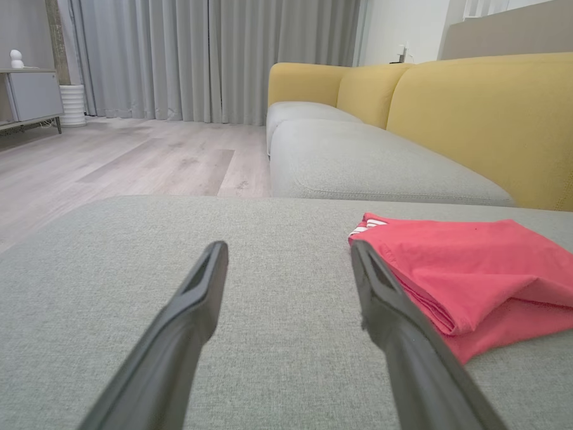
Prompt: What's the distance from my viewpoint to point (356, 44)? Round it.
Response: 340 cm.

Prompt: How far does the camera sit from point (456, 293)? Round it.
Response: 23 cm.

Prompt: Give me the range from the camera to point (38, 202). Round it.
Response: 130 cm.

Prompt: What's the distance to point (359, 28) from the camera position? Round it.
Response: 328 cm.

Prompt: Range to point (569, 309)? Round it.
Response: 24 cm.

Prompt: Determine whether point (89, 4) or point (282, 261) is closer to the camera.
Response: Point (282, 261).

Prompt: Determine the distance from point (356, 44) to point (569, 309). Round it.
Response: 374 cm.

